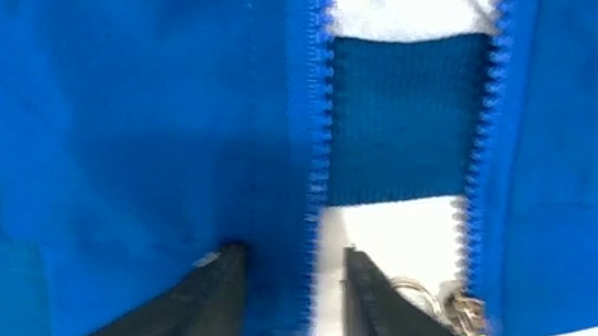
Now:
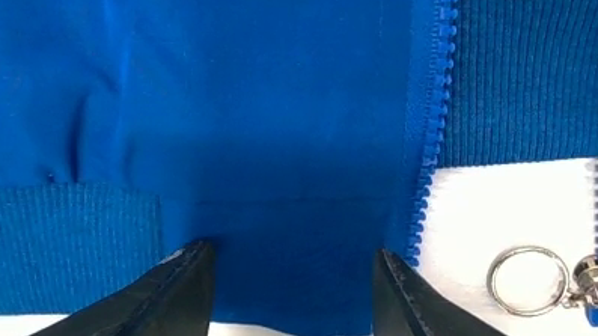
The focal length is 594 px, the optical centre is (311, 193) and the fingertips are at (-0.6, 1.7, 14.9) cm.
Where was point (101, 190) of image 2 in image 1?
out of view
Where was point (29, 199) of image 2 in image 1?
out of view
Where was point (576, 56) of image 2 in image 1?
[436, 101]
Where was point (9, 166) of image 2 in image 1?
out of view
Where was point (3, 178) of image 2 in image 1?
out of view
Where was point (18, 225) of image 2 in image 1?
out of view
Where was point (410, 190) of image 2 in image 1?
[298, 229]
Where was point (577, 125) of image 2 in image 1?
[440, 166]
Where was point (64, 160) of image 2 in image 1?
out of view
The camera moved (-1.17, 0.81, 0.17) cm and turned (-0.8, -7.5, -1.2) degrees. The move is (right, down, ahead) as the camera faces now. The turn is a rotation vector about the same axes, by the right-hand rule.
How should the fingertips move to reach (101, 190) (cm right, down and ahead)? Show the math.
Same point in image 1: out of view, so can't triangulate
Estimated depth ≈ 14.5 cm
Right of the camera = (x - centre x) · depth / focal length = (101 - 311) · 14.5 / 594 = -5.1 cm
Down from the camera = (y - centre y) · depth / focal length = (190 - 193) · 14.5 / 594 = -0.1 cm
From the fingertips = (right, down, depth) - fingertips = (-5.1, -0.1, 14.5) - (-0.6, 1.7, 14.9) = (-4.5, -1.8, -0.4) cm
Between the fingers? maybe
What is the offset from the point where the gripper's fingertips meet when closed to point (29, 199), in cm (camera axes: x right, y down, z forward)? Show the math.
Same point in image 1: out of view, so can't triangulate
Estimated depth ≈ 14.5 cm
Right of the camera = (x - centre x) · depth / focal length = (29 - 311) · 14.5 / 594 = -6.9 cm
Down from the camera = (y - centre y) · depth / focal length = (199 - 193) · 14.5 / 594 = 0.1 cm
From the fingertips = (right, down, depth) - fingertips = (-6.9, 0.1, 14.5) - (-0.6, 1.7, 14.9) = (-6.3, -1.6, -0.4) cm
Between the fingers? no
